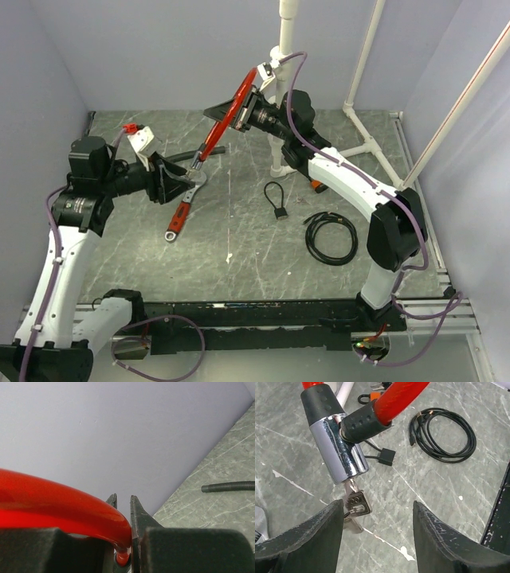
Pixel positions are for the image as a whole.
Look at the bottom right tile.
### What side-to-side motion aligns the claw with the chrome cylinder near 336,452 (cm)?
left: 2.4

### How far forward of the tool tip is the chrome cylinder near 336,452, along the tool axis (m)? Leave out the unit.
0.019

